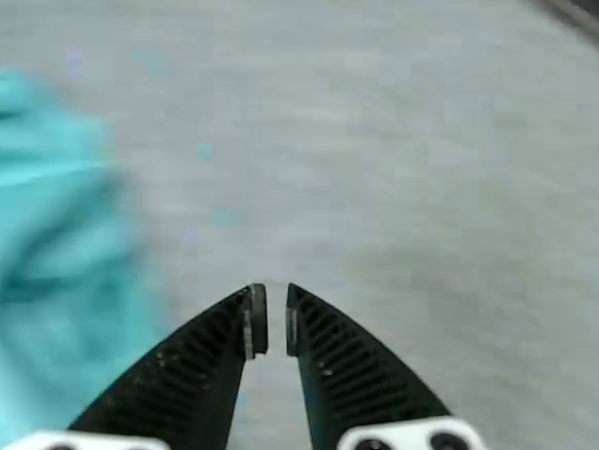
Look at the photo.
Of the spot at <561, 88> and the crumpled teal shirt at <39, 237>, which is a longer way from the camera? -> the spot at <561, 88>
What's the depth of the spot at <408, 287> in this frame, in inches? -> 10.2 inches
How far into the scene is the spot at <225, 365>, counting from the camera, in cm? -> 10.2 centimeters
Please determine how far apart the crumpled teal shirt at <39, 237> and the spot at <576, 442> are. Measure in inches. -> 12.2 inches
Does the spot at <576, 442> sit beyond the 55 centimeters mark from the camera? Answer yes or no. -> no
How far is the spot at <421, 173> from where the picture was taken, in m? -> 0.267 meters
